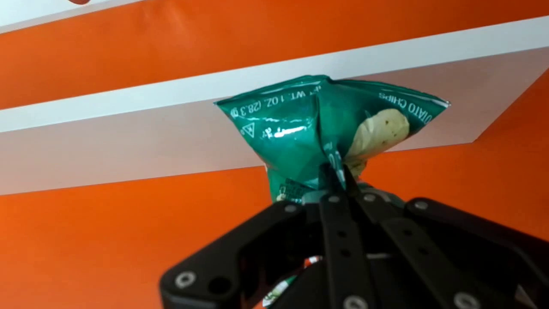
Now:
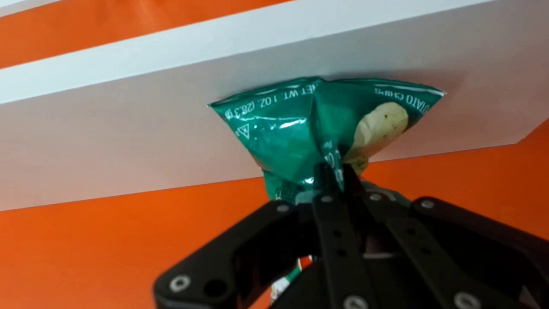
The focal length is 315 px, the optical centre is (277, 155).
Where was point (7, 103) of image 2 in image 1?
[128, 112]
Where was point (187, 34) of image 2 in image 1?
[248, 73]
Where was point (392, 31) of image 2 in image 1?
[375, 76]
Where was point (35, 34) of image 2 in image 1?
[82, 40]
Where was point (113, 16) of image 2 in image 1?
[151, 27]
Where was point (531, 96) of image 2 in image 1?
[473, 111]
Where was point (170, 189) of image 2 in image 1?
[210, 173]
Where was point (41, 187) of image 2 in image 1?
[114, 169]
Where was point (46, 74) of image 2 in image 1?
[154, 94]
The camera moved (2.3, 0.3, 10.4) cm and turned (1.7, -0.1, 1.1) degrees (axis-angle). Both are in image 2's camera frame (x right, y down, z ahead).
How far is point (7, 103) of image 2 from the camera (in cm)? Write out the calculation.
In image 1: (128, 112)
Lens distortion: small
Corrected for the turn = (128, 112) rotated by (-1.7, 0.1, -1.1) degrees = (128, 124)
Shift in x = 128 - 7 = 121 px
Pixels from centre = 128 - 277 = -149 px
Depth = (focal length × move right - pixels from centre × move ahead) / shift = (315 × 2.3 - (-149) × 10.4) / 121 = (724.5 - (-1549.6)) / 121 = 2274.1 / 121 = 18.8 cm
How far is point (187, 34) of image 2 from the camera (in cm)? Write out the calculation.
In image 1: (248, 73)
Lens distortion: small
Corrected for the turn = (248, 73) rotated by (-1.7, 0.1, -1.1) degrees = (247, 83)
Shift in x = 247 - 187 = 60 px
Pixels from centre = 247 - 277 = -30 px
Depth = (focal length × move right - pixels from centre × move ahead) / shift = (315 × 2.3 - (-30) × 10.4) / 60 = (724.5 - (-312)) / 60 = 1036.5 / 60 = 17.3 cm
